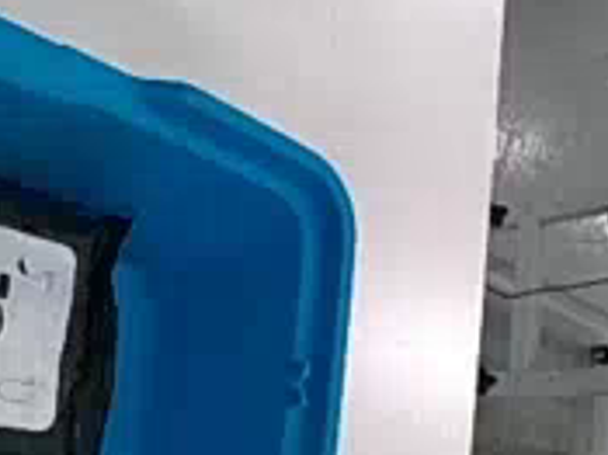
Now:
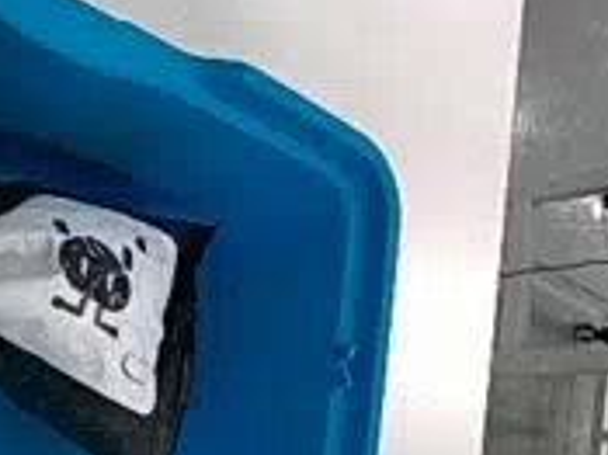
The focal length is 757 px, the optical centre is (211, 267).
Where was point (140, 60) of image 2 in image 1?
[80, 82]
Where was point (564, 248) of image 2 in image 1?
[574, 268]
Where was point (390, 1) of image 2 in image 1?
[363, 23]
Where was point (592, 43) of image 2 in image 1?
[600, 64]
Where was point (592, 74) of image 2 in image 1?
[601, 95]
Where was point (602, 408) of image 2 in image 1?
out of view
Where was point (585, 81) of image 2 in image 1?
[594, 102]
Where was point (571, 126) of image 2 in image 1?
[582, 147]
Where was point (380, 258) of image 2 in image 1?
[336, 275]
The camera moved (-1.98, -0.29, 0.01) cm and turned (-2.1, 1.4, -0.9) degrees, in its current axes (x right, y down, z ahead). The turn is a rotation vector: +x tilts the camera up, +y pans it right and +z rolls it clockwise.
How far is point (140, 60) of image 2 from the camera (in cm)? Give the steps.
Match in image 1: (80, 82)
Lens distortion: small
Corrected for the turn = (80, 82) rotated by (2.1, -1.4, 0.9) degrees = (63, 49)
Parallax in x = 63 - 140 = -77 px
Pixels from centre = 63 - 211 = -148 px
Depth = (focal length · move right - pixels from centre · move ahead) / parallax = (757 · (-1.98) - (-148) · 0.01) / (-77) = (-1498.86 - (-1.48)) / (-77) = -1497.38 / (-77) = 19.4 cm
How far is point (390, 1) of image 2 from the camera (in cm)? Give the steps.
Match in image 1: (363, 23)
Lens distortion: small
Corrected for the turn = (363, 23) rotated by (2.1, -1.4, 0.9) degrees = (350, -4)
Parallax in x = 350 - 390 = -40 px
Pixels from centre = 350 - 211 = 139 px
Depth = (focal length · move right - pixels from centre · move ahead) / parallax = (757 · (-1.98) - 139 · 0.01) / (-40) = (-1498.86 - 1.39) / (-40) = -1500.25 / (-40) = 37.5 cm
